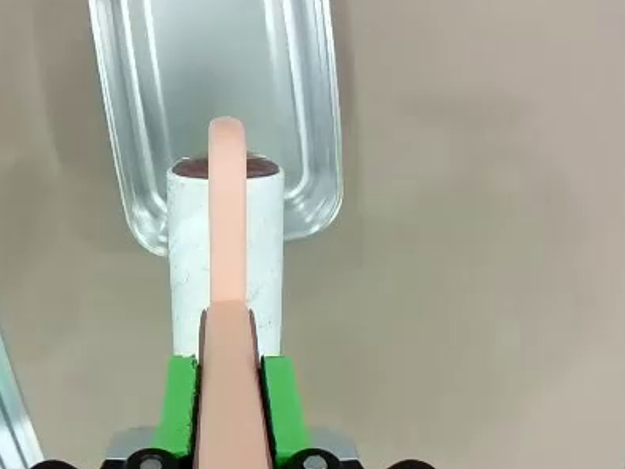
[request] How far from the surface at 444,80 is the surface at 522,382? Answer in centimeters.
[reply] 28
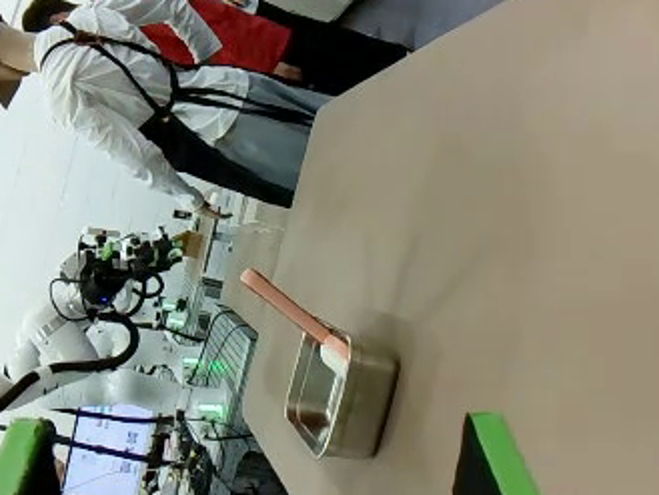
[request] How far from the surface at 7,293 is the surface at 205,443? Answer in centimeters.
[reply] 294
